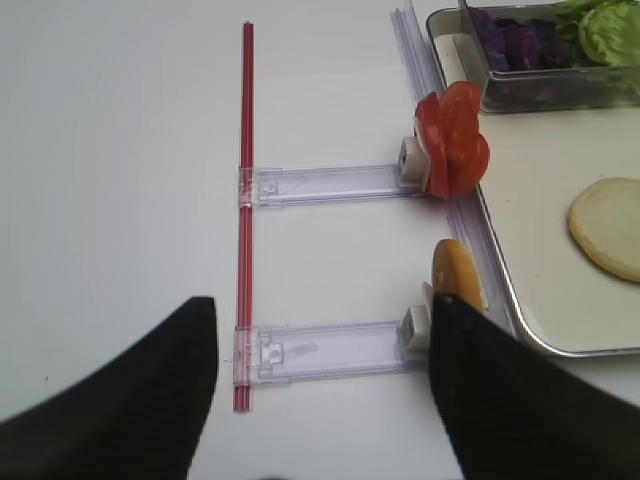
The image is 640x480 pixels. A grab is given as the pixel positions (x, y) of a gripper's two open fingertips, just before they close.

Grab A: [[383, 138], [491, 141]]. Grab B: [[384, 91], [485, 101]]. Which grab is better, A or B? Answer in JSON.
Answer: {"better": "A", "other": "slips"}

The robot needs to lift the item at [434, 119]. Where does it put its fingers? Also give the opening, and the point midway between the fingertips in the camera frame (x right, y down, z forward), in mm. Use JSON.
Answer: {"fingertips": [[405, 118], [492, 182]], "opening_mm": 90, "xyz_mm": [100, -54, 391]}

